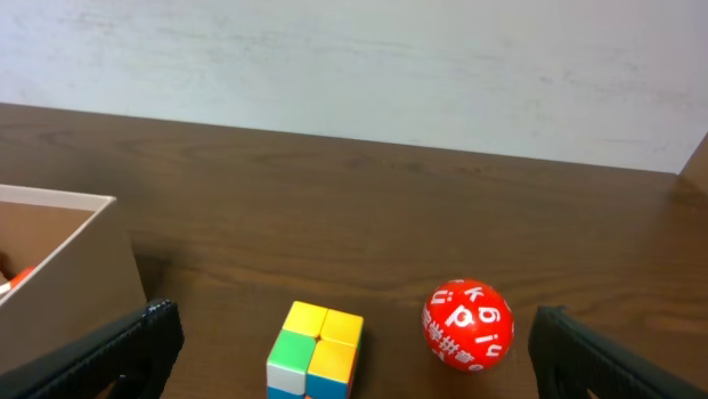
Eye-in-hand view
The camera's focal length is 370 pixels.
which one is more distant the point at (637, 106) or the point at (604, 307)
point at (637, 106)

Estimate depth: the point at (483, 149). I need it in centimetres.
61.8

please estimate depth for the point at (75, 361)
I need it in centimetres.
6.2

Find out if the point at (575, 22) is farther than 31 centimeters from the camera
Write 1 for yes and 0 for no.
1

Find the distance between the point at (579, 193) and the point at (604, 307). I need it in centimetres.
23.5

how far the point at (314, 65) from the point at (75, 361)
I need it in centimetres.
54.4

What's the distance to the point at (579, 193) from the camera position (centimetres)?
53.2

Is the separation between the point at (314, 65) and the camera under 25 centimeters? Write 1 for yes and 0 for no.
0

